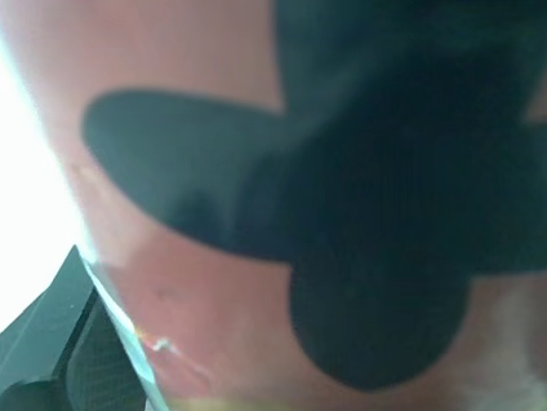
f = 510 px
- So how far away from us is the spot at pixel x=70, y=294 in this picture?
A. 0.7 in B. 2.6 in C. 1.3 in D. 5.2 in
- B. 2.6 in
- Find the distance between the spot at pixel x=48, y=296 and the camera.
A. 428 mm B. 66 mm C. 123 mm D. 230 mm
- B. 66 mm
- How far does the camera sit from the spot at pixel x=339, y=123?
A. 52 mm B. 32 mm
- A. 52 mm
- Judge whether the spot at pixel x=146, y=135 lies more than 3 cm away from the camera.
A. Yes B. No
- A. Yes
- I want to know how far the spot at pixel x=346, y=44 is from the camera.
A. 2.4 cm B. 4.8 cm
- B. 4.8 cm
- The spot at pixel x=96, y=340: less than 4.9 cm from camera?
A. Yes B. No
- B. No
